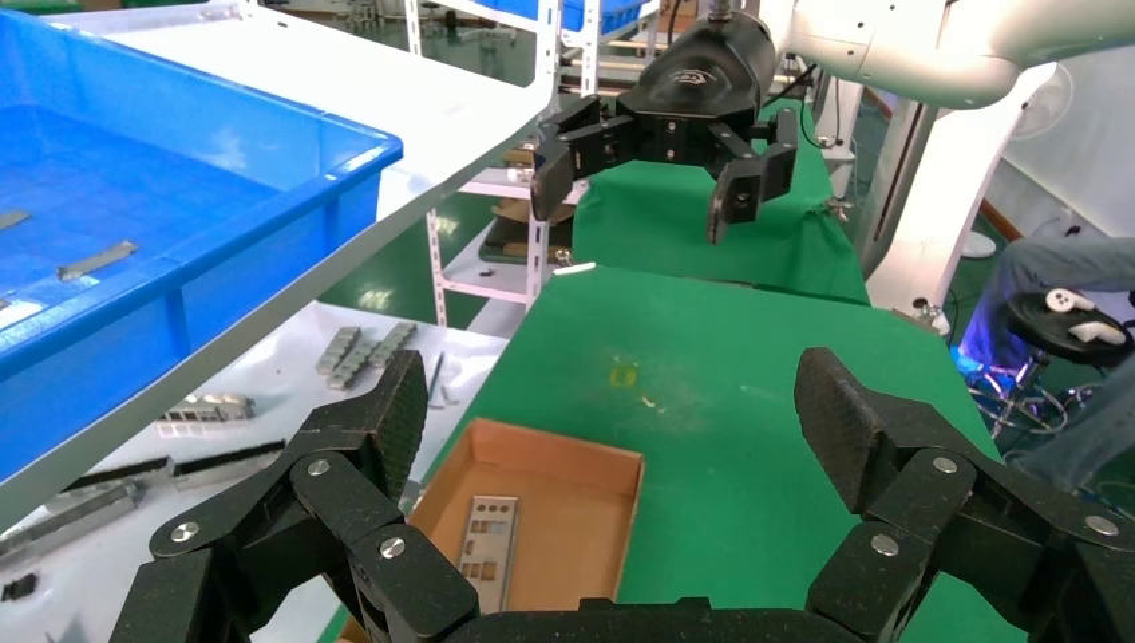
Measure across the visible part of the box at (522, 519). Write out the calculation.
Real span ≈ 13.6 cm
Edges: (510, 573), (542, 431)
Apparent span = √((542 − 510)² + (573 − 431)²) = 146 px
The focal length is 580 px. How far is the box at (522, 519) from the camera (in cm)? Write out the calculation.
Depth = focal length × real span / apparent span = 580 × 13.6 / 146 = 54.0 cm
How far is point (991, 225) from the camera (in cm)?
310.0
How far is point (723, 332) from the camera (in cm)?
83.7
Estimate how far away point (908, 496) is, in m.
0.096
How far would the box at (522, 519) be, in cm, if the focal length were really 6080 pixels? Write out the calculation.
Depth = focal length × real span / apparent span = 6080 × 13.6 / 146 = 566.4 cm
